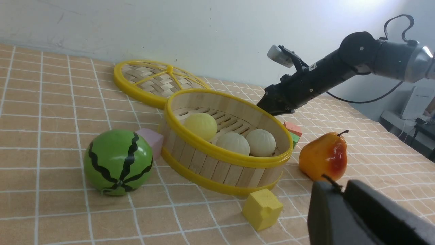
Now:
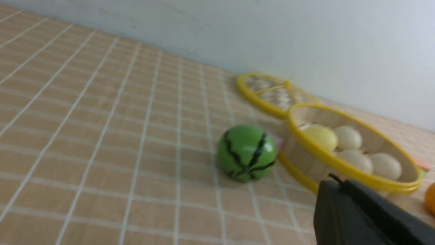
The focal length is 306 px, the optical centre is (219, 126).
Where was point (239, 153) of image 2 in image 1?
[106, 167]
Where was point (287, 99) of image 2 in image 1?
[171, 85]
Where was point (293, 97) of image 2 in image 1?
[177, 82]
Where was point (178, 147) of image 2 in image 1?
[37, 172]
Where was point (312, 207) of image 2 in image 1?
[198, 202]
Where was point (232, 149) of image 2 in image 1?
[98, 163]
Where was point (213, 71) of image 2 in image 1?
[85, 64]
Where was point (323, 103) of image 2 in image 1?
[210, 82]
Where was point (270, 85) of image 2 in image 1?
[151, 73]
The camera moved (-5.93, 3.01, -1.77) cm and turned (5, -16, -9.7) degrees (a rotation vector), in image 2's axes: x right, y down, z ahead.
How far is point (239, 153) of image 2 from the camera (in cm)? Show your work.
Same point in image 1: (106, 167)
Lens distortion: small
Corrected for the turn = (106, 167) rotated by (-5, 16, 9.7) degrees = (188, 179)
Parallax in x = 188 - 239 = -51 px
Pixels from centre = 188 - 219 = -31 px
Depth = (focal length × move right - pixels from centre × move ahead) / parallax = (306 × (-5.93) - (-31) × (-1.77)) / (-51) = (-1814.58 - 54.87) / (-51) = -1869.45 / (-51) = 36.7 cm
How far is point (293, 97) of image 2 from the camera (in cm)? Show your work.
Same point in image 1: (177, 82)
Lens distortion: small
Corrected for the turn = (177, 82) rotated by (-5, 16, 9.7) degrees = (268, 110)
Parallax in x = 268 - 293 = -25 px
Pixels from centre = 268 - 219 = 49 px
Depth = (focal length × move right - pixels from centre × move ahead) / parallax = (306 × (-5.93) - 49 × (-1.77)) / (-25) = (-1814.58 - (-86.73)) / (-25) = -1727.85 / (-25) = 69.1 cm
